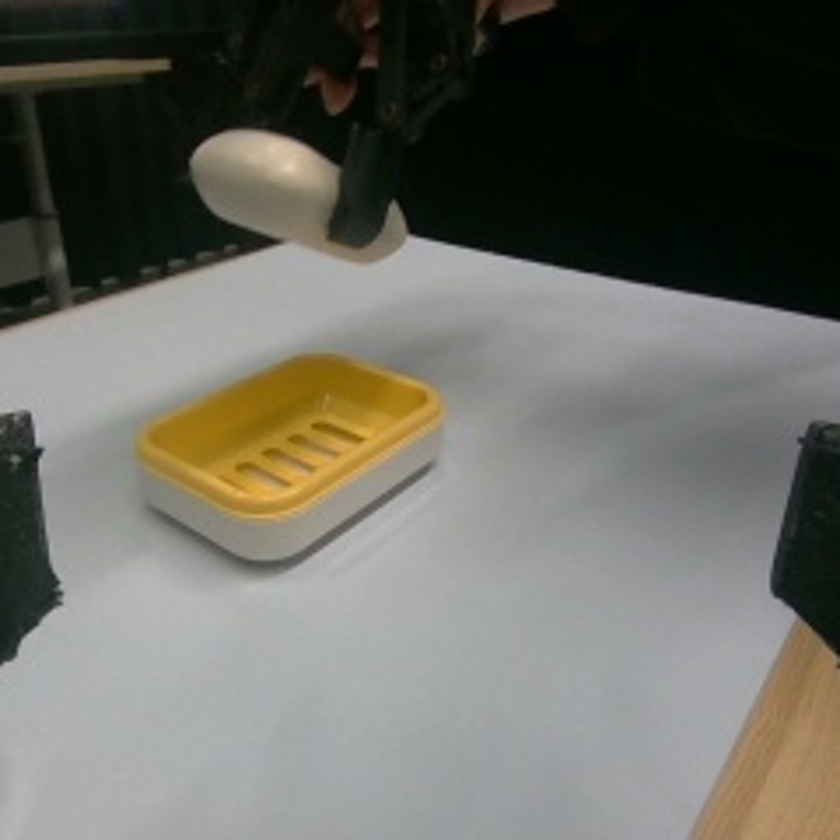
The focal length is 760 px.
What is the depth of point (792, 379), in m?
0.457
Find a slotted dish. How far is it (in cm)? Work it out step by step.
Position in the image: (288, 449)
Edges: (167, 514), (435, 392)
Apparent size = √((435 − 167)² + (514 − 392)²) = 294 px
Real size ≈ 13.6 cm
Depth = focal length × real size / apparent size = 760 × 13.6 / 294 = 35.2 cm
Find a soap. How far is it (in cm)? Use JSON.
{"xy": [288, 190], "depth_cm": 25.0}
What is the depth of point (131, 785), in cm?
22.2
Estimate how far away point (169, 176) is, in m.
2.360
